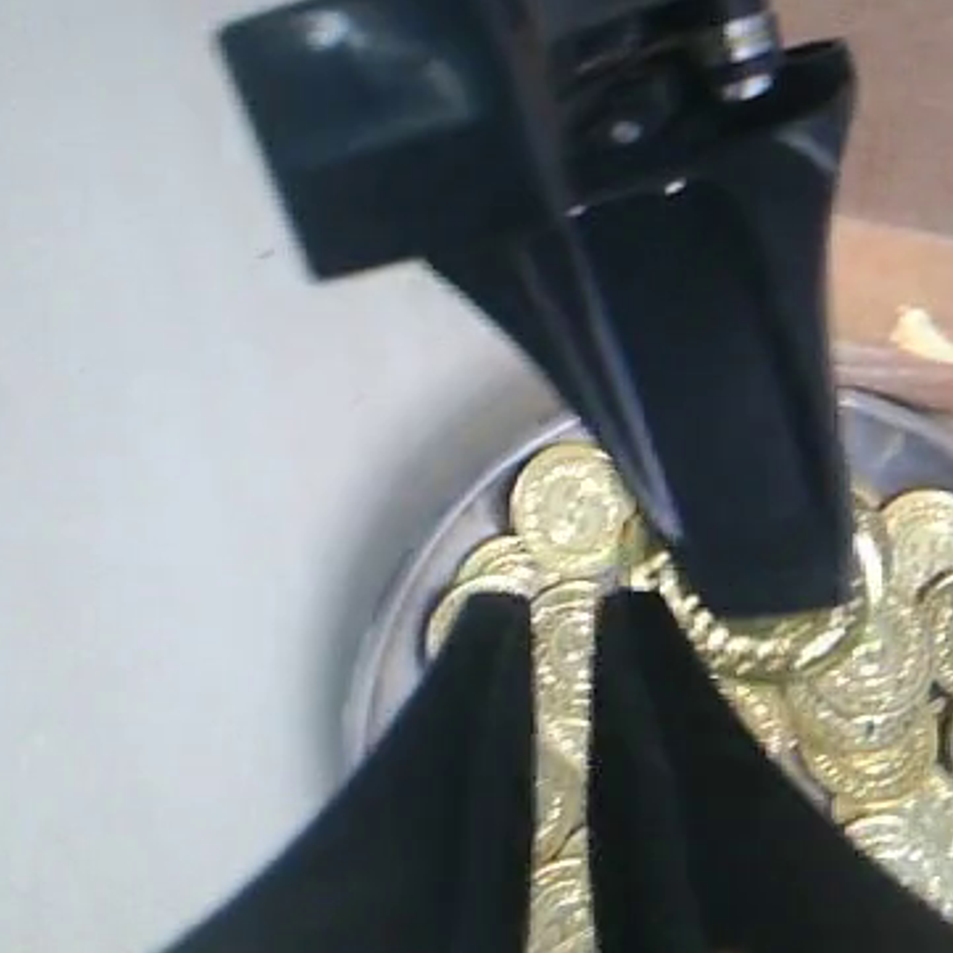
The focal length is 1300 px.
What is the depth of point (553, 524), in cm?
33.5
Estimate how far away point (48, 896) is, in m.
0.306
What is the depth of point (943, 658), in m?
0.333
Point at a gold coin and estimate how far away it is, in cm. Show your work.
Pixel: (568, 505)
Opposite edges: (540, 455), (603, 571)
Apparent span = sqrt((603 - 540)**2 + (571 - 455)**2) = 132 px
Real span ~ 3.4 cm
Distance from the camera = focal length * real span / apparent span = 1300 * 3.4 / 132 = 33.5 cm
